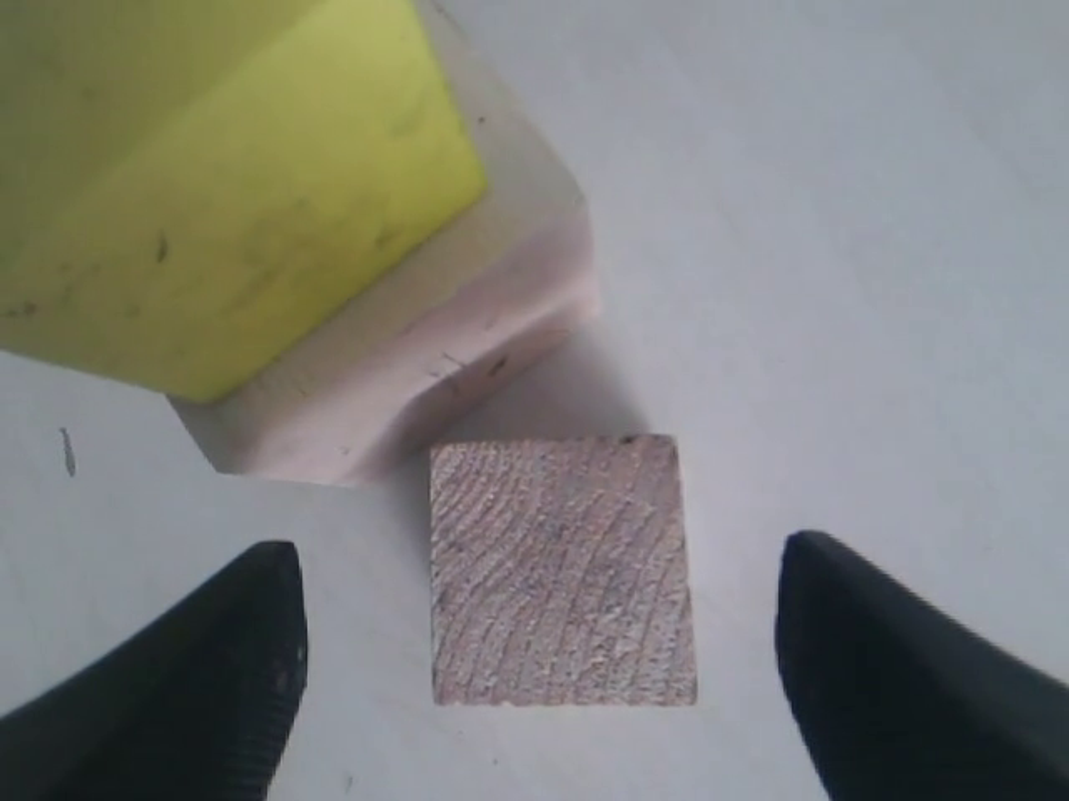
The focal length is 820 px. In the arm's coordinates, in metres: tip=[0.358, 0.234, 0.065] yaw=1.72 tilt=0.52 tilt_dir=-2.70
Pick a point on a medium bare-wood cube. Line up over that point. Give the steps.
Medium bare-wood cube: at (562, 596)
Where the gripper would land: (566, 572)
Offset right in the picture: about -0.001 m
Offset up in the picture: about -0.004 m
Picture right, in the arm's axes = (cos(yaw), sin(yaw)) = (cos(1.72), sin(1.72)) = (-0.149, 0.989)
Picture up, in the arm's axes = (-sin(yaw), cos(yaw)) = (-0.989, -0.149)
Move = offset right * picture right + offset up * picture up = -0.001 * (-0.149, 0.989) + (-0.004) * (-0.989, -0.149) = (0.004, 0.000) m
Target = tip + move = (0.358, 0.234) + (0.004, 0.000) = (0.362, 0.234) m
Length of the move = sqrt(0.004^2 + 0.000^2) = 0.004 m
Lined up already (within 0.02 m)? 0.004 < 0.02, so yes
